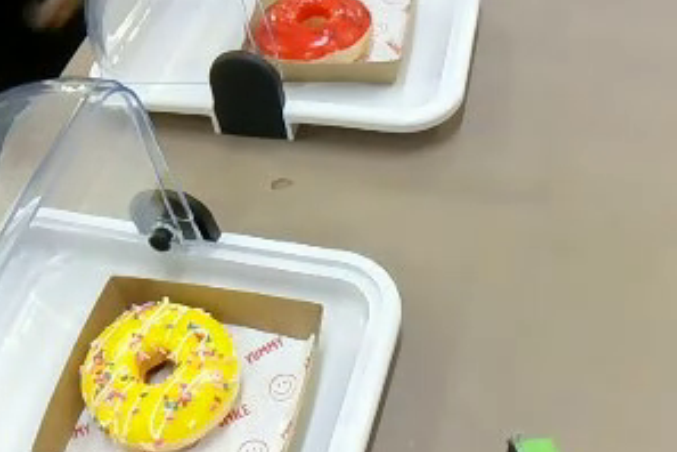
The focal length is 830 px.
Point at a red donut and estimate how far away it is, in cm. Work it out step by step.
Pixel: (317, 26)
Edge pixels: (263, 23), (370, 23)
Size in the image = 370 − 263 = 107 px
Actual size ≈ 8.6 cm
Depth = focal length × actual size ÷ size in the image = 830 × 8.6 ÷ 107 = 66.7 cm
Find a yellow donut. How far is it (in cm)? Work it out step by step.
Pixel: (156, 416)
Edge pixels: (107, 430), (215, 322)
Size in the image = √((215 − 107)² + (430 − 322)²) = 153 px
Actual size ≈ 8.9 cm
Depth = focal length × actual size ÷ size in the image = 830 × 8.9 ÷ 153 = 48.3 cm
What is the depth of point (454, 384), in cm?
46.8
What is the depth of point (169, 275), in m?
0.53
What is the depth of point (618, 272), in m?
0.49
